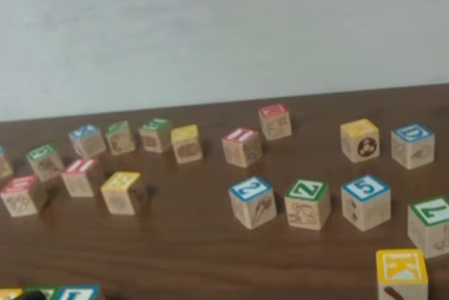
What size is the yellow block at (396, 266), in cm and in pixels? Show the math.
True size ≈ 2.9 cm
Endpoints: (377, 266), (424, 266)
Apparent size = 424 - 377 = 47 px
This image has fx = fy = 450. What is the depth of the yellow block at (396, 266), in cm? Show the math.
Depth = focal length * true size / apparent size = 450 * 2.9 / 47 = 27.8 cm
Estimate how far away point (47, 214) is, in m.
0.46
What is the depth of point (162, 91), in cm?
65.5
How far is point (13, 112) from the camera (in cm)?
71.1
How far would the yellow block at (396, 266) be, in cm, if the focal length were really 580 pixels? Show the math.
Depth = focal length * true size / apparent size = 580 * 2.9 / 47 = 35.8 cm
